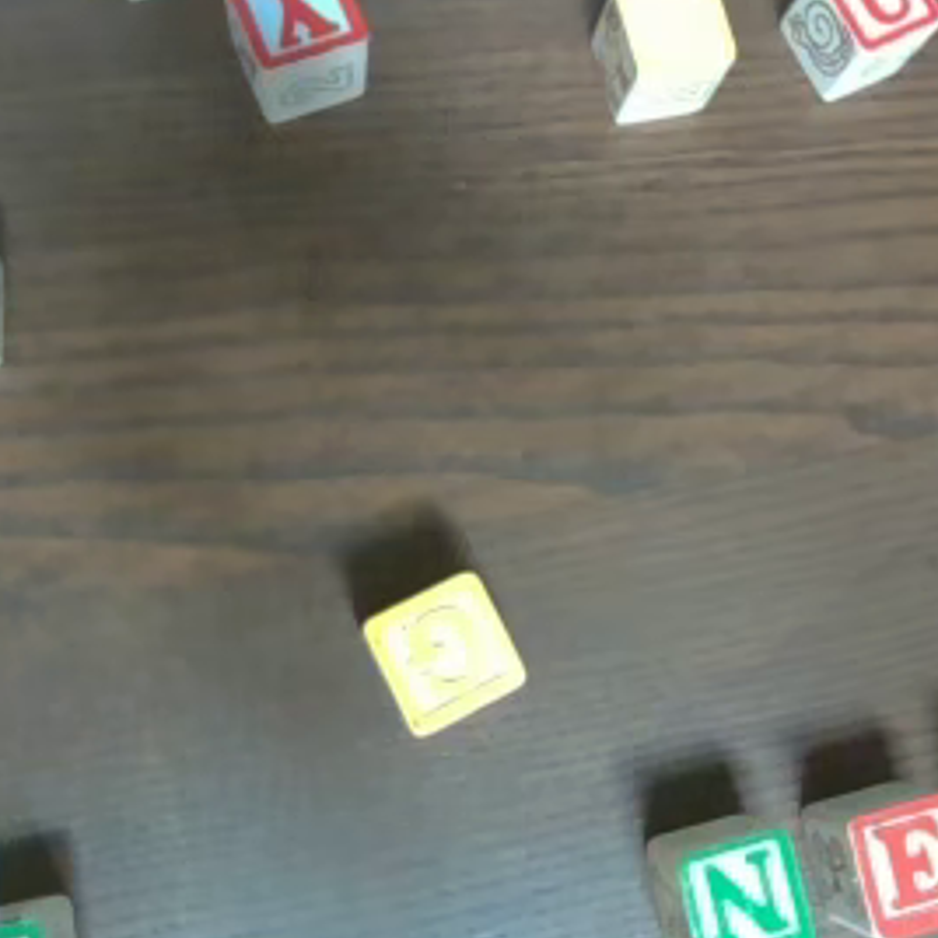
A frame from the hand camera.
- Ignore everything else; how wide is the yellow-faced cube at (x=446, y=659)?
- 30 mm
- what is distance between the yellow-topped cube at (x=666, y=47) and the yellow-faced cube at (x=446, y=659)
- 173 mm
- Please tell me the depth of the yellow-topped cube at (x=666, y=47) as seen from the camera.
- 309 mm
